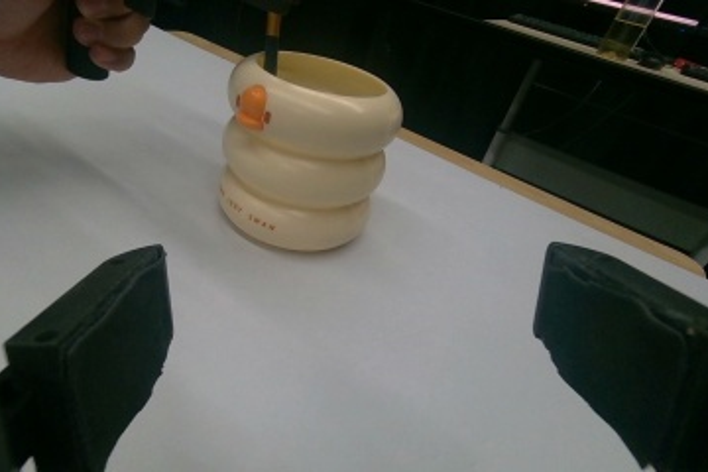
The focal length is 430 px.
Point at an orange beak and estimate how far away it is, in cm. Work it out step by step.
Pixel: (250, 109)
Opposite edges: (251, 87), (251, 126)
Apparent size = 126 - 87 = 39 px
Physical size ≈ 1.9 cm
Distance = focal length · physical size / apparent size = 430 · 1.9 / 39 = 20.9 cm
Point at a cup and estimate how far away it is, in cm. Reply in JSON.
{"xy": [301, 148], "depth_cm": 22.4}
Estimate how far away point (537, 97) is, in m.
1.53
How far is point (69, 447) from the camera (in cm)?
6.0
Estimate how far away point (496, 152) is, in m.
1.66
